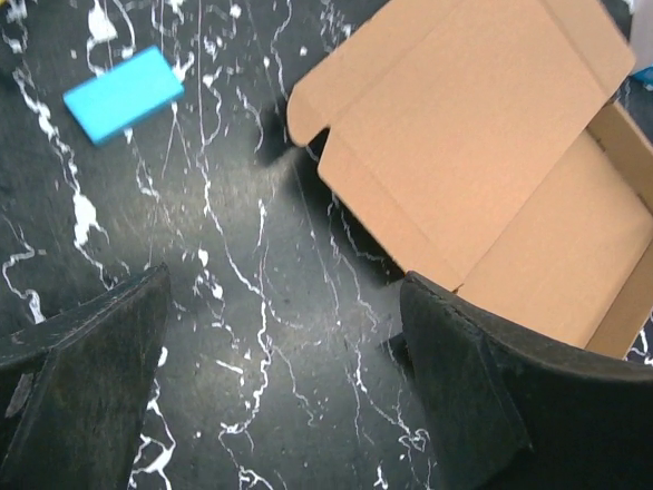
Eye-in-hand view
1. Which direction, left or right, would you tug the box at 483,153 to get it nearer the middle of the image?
Left.
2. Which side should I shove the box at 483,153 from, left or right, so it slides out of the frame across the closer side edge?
Left.
